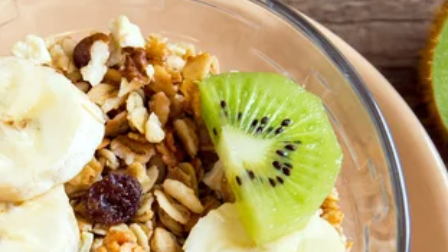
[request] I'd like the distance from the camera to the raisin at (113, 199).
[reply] 27.9 cm
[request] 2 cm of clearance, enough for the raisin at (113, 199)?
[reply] yep
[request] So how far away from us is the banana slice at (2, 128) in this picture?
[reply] 28.1 cm
